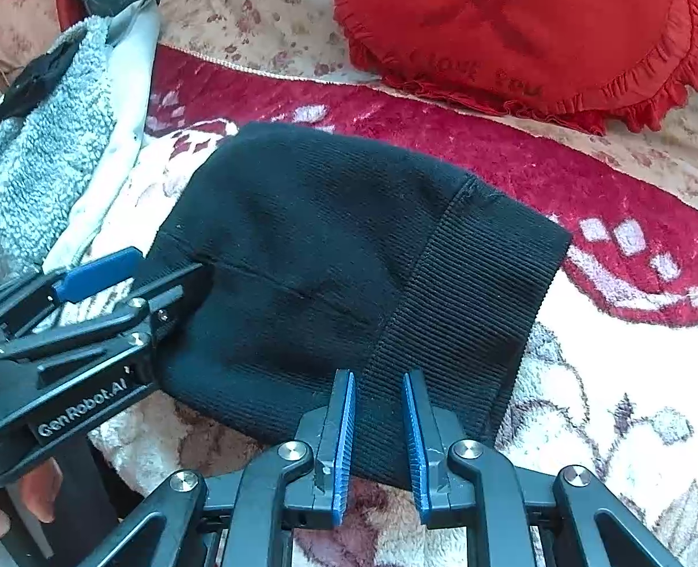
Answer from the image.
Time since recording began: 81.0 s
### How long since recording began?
81.0 s

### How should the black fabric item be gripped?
Pinch a folded edge gently and lift slowly so the fabric doesn't snag or slip.

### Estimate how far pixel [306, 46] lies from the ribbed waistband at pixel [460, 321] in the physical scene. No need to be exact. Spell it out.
Forty-nine centimetres

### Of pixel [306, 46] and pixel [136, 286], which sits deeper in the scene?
Pixel [306, 46]

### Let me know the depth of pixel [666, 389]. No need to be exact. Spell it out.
Twelve centimetres

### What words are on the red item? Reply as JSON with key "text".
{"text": "I LOVE YOU"}

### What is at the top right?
A red ruffled pillow

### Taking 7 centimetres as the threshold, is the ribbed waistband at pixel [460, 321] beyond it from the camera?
Yep

